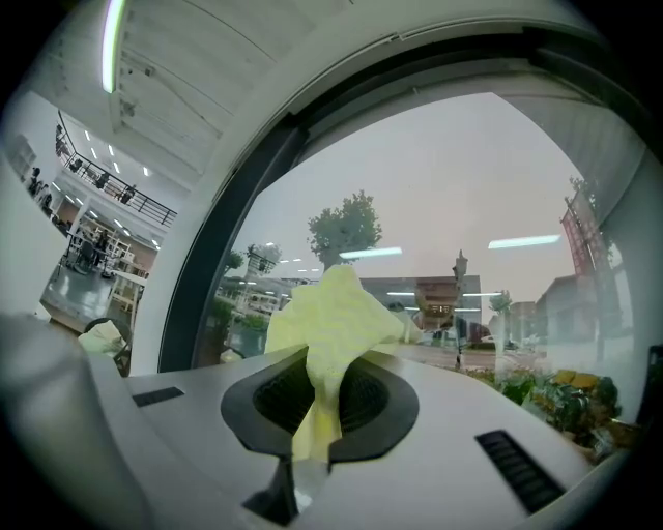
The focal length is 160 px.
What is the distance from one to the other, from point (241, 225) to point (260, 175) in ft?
0.953

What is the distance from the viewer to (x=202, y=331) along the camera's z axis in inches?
18.06

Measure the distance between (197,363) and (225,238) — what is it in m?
0.500

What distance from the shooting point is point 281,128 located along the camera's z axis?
0.791 metres

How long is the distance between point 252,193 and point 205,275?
426 millimetres

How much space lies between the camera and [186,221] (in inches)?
41.43

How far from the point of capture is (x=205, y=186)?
1.169 metres

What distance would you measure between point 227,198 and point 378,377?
758mm

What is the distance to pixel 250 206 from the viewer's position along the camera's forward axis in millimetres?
650

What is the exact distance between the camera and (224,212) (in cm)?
55.6

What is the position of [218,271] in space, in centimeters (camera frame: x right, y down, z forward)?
(-43.2, 2.2, 53.0)

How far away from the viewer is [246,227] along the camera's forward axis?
2.024 feet

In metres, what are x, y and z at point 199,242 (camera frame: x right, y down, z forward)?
(-0.484, -0.087, 0.480)

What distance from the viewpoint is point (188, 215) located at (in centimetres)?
105.8

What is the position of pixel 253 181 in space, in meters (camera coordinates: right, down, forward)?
(-0.370, -0.408, 0.659)

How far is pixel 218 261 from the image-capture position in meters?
0.534

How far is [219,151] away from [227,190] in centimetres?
136.0
